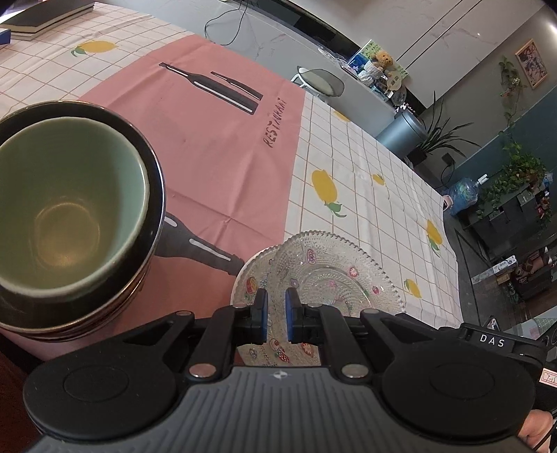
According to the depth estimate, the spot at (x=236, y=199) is 0.25 m from the camera.
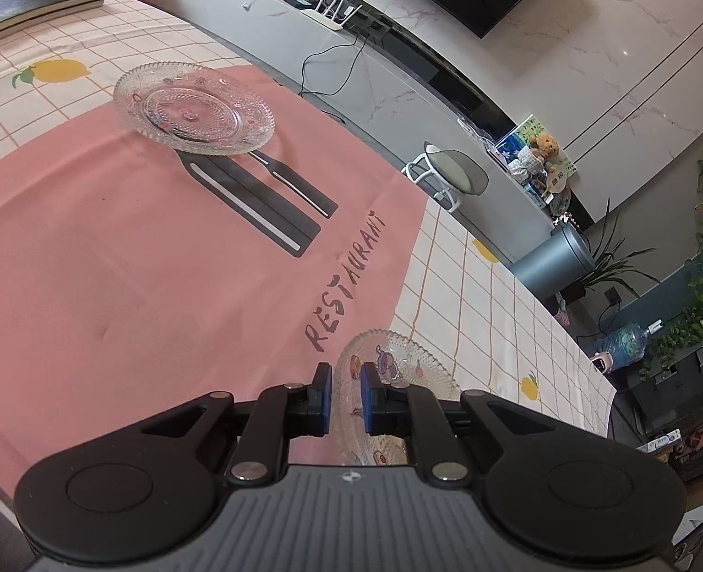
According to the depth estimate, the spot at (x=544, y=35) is 1.06 m from the camera.
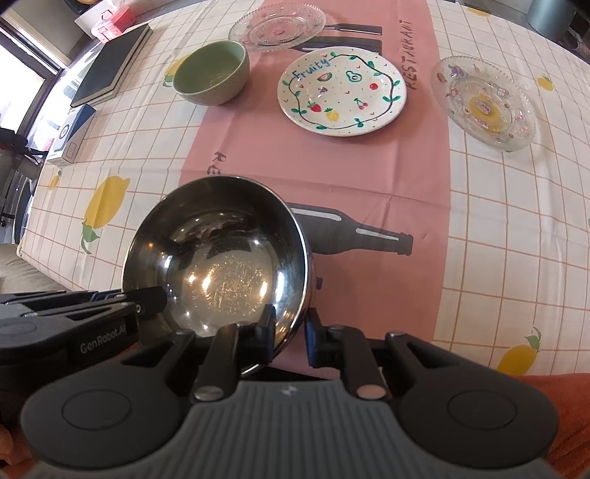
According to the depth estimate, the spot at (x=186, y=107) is 0.32 m from the camera.
